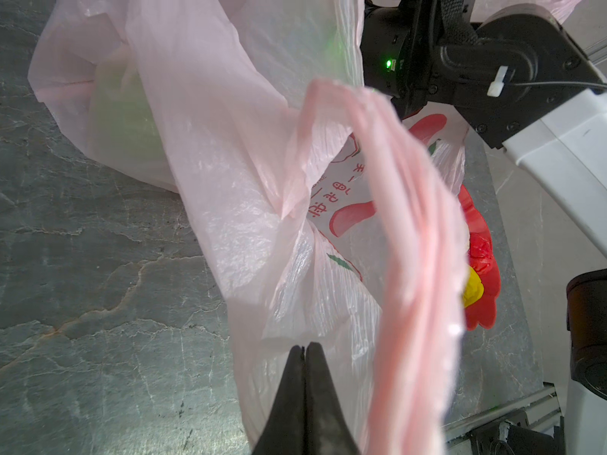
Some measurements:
distance to point [600, 424] minus distance to point [97, 263] (millimeters): 76
larger camera distance point [543, 377] or point [589, 357]: point [543, 377]
point [29, 369] z-depth (millimeters): 171
depth of point [104, 415] (millimeters): 186
point [530, 270] depth (millimeters): 694
real distance point [97, 263] to point [530, 270] (millimeters): 929
